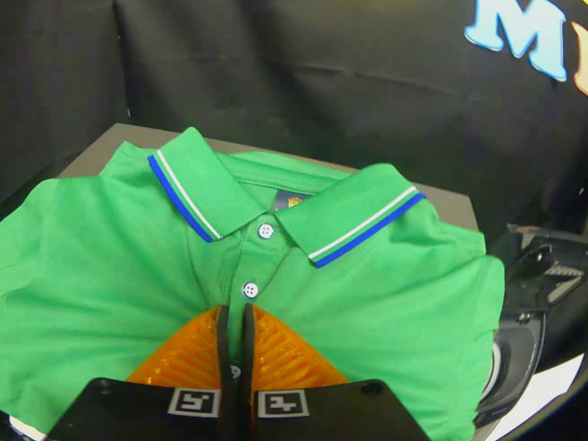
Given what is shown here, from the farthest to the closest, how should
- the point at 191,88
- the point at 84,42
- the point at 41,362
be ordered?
the point at 191,88 > the point at 84,42 > the point at 41,362

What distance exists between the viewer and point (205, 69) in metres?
0.63

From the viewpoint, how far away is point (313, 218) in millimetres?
195

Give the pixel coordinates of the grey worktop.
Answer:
(112, 145)

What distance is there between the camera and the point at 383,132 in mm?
743

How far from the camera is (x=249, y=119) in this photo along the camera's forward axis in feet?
2.47

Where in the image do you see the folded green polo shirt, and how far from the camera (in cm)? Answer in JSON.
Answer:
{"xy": [94, 284], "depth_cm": 14.2}

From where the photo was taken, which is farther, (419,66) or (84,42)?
(419,66)

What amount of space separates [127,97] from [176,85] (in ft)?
0.47

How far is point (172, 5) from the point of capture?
1.484 ft

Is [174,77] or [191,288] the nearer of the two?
[191,288]

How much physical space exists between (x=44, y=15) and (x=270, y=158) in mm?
612

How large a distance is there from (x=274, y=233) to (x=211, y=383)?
0.12m

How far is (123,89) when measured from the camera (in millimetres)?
570

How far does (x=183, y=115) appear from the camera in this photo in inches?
28.54

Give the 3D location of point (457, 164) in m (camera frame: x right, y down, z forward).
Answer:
(0.501, -0.177, 0.768)

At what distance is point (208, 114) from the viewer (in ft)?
2.40

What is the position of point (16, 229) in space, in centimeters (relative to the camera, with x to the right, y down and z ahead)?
(-20.9, 1.4, 14.9)

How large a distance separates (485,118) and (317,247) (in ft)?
2.54
